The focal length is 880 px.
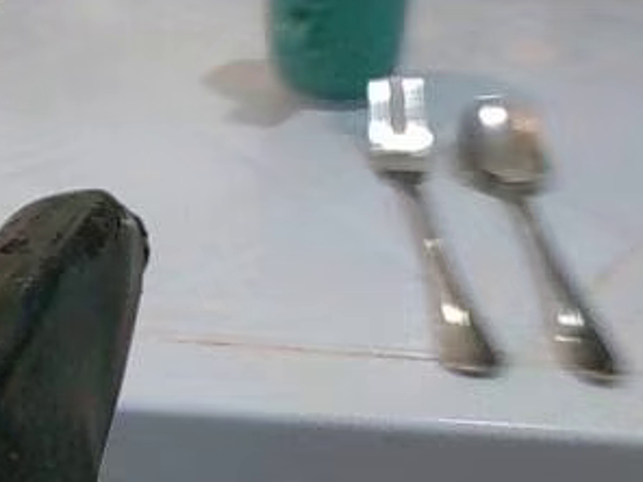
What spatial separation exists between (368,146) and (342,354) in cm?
16.6

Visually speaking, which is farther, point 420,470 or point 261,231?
point 261,231

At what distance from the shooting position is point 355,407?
0.26 metres

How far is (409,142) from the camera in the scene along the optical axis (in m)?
0.41

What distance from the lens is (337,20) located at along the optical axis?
43.1 cm

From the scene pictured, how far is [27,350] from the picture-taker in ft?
0.23

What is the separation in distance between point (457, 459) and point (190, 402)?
80mm

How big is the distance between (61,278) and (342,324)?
22.2 centimetres

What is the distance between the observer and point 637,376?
286 mm

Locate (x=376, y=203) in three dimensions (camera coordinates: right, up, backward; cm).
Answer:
(2.3, 1.7, -37.5)

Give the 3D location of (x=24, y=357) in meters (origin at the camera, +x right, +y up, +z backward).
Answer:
(-0.023, -0.009, -0.070)

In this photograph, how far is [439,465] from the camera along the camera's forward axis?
0.862 ft

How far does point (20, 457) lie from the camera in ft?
0.23

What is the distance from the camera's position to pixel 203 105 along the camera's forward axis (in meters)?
0.46

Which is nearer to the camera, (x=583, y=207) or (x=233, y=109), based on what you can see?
(x=583, y=207)

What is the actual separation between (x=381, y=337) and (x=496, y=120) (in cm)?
16.0

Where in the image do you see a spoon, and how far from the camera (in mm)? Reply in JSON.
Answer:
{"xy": [522, 218], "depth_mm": 373}

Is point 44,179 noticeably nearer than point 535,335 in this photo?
No

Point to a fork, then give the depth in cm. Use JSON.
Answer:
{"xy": [415, 205], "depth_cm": 37.5}
